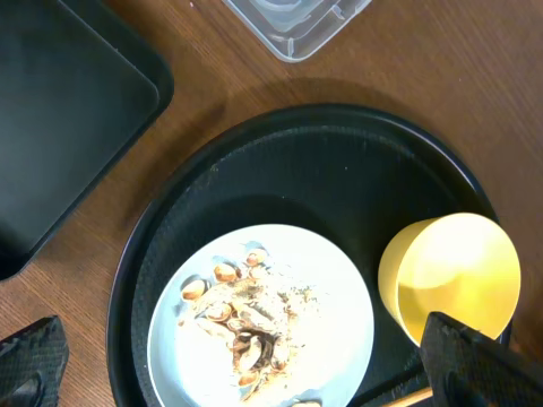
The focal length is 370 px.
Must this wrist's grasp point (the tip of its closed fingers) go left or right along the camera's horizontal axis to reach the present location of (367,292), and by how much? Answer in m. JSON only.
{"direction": "right", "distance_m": 0.089}

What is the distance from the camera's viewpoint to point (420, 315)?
0.349 meters

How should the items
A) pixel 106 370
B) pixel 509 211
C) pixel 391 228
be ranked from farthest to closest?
1. pixel 509 211
2. pixel 391 228
3. pixel 106 370

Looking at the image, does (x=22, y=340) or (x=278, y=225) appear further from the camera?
(x=278, y=225)

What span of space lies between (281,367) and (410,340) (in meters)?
0.133

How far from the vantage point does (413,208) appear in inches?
13.71

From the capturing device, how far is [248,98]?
11.80 inches

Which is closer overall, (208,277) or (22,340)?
(22,340)

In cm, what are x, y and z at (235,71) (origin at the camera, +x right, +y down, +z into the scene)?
(-2.9, -10.7, 29.6)

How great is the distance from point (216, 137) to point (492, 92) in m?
0.281

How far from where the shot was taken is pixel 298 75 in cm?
31.1

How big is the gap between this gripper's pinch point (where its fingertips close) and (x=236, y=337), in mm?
217

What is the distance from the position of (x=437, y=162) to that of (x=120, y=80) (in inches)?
10.98

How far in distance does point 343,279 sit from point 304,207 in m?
0.072

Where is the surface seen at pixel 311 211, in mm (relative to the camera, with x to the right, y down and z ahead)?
(34, 7, 319)

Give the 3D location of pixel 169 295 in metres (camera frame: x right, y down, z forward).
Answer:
(-0.080, 0.072, 0.282)

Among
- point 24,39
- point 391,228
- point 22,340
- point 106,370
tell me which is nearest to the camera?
point 22,340

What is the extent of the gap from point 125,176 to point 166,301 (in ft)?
0.333

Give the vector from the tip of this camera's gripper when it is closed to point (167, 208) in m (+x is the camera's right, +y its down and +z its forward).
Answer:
(-0.073, -0.030, 0.185)

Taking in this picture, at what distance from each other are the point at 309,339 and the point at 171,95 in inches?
9.08

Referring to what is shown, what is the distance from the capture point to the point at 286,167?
1.016 feet

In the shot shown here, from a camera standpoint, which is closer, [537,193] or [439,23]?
[439,23]

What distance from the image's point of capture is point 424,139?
33.0 centimetres

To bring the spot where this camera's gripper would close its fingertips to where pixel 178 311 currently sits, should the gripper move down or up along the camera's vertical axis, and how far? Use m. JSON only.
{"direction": "down", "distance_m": 0.052}

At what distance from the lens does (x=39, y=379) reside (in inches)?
3.13

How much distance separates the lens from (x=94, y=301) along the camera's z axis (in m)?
0.271

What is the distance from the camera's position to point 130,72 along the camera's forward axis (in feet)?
0.881
